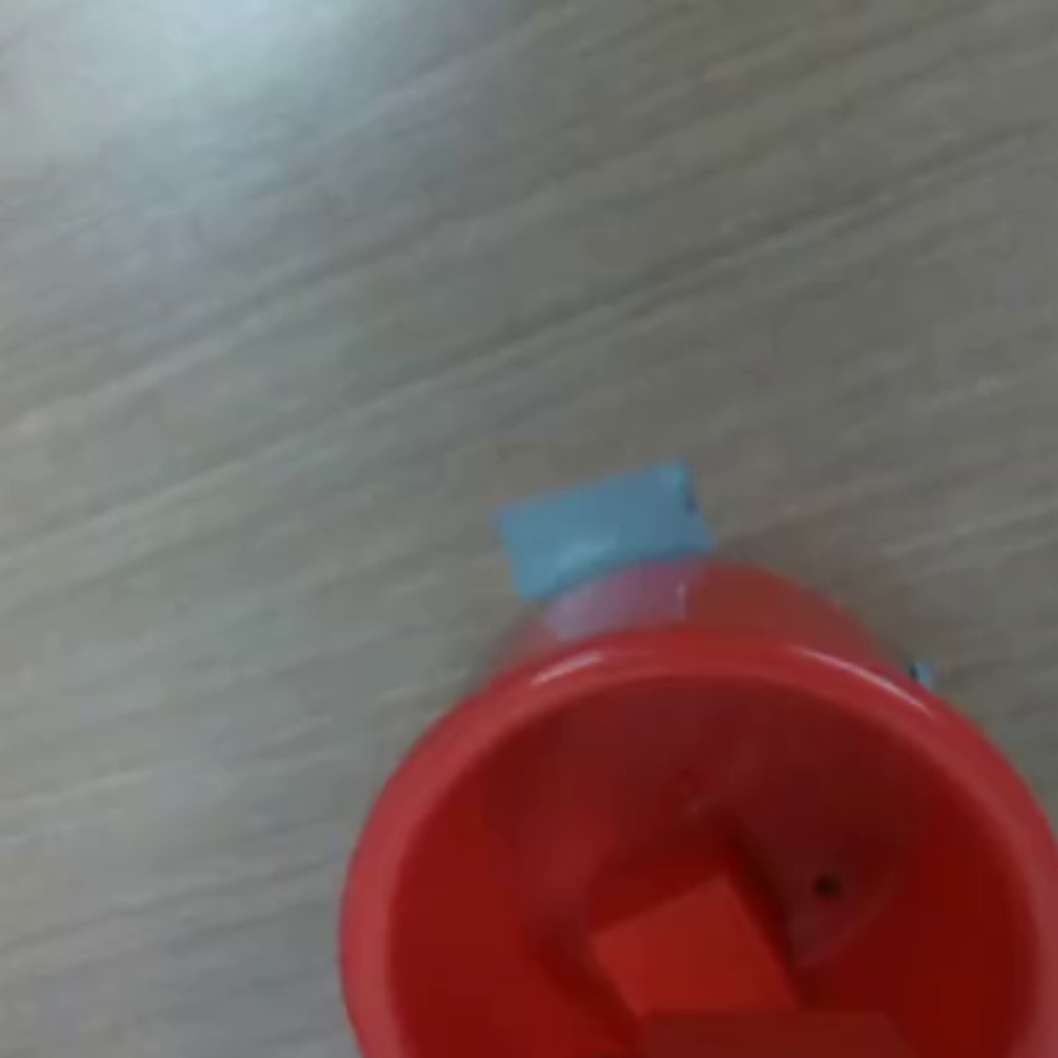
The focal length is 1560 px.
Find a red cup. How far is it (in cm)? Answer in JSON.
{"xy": [689, 717], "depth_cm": 26.8}
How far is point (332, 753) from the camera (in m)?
0.285
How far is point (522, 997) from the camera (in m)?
0.261
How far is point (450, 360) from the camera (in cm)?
26.2
